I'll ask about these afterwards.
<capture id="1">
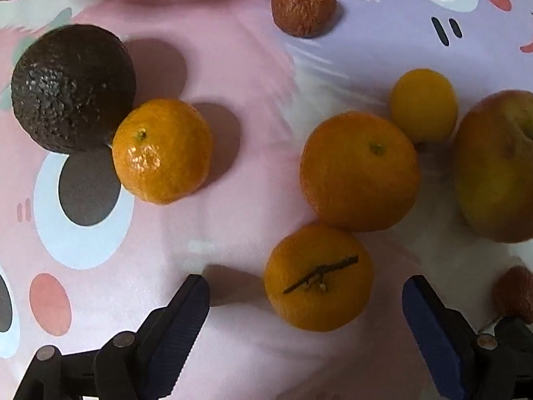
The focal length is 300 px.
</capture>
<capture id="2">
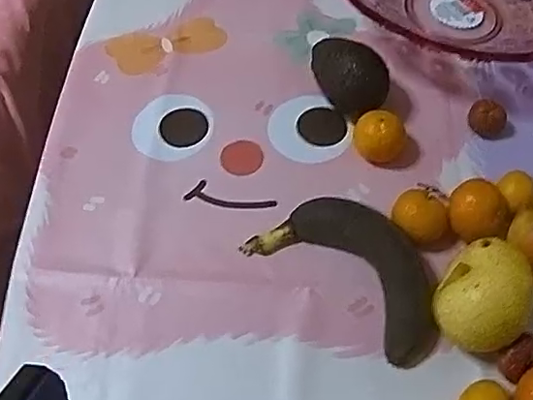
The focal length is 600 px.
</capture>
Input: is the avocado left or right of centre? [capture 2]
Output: right
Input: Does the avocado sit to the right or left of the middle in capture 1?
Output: left
